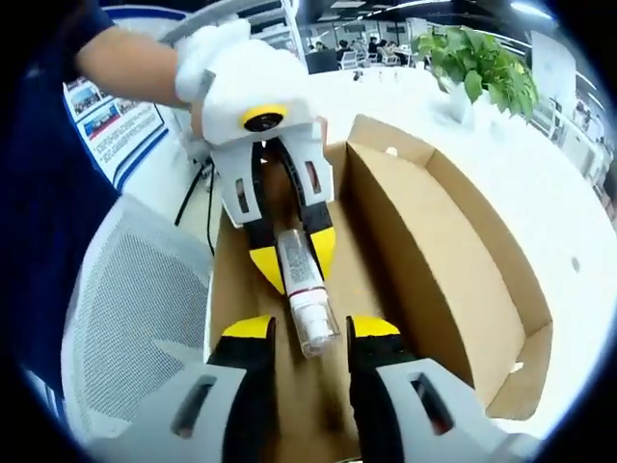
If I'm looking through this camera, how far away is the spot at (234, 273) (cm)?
~18.1 centimetres
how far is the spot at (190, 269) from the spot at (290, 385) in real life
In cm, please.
~21.2 centimetres
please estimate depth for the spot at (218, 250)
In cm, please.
~16.4 centimetres
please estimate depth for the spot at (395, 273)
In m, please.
~0.172 metres
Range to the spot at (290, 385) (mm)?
~155 millimetres
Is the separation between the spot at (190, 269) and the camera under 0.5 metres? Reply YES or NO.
YES
